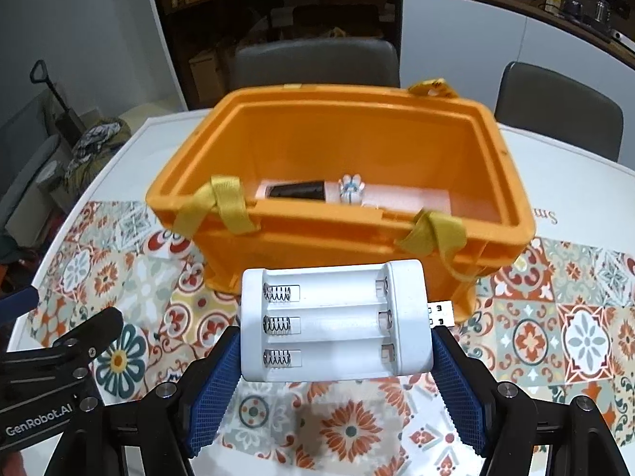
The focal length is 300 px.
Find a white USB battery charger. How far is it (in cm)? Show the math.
Pixel: (338, 322)
Edges: (342, 266), (349, 379)
Apparent size = sqrt((349 - 342)**2 + (379 - 266)**2) = 113 px
Real size ~ 4.6 cm
Distance from the camera = focal length * real size / apparent size = 300 * 4.6 / 113 = 12.2 cm
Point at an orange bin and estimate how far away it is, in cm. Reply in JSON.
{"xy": [290, 133], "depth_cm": 32.7}
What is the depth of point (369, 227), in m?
0.18
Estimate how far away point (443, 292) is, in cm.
24.7
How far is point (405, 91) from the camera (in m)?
0.28
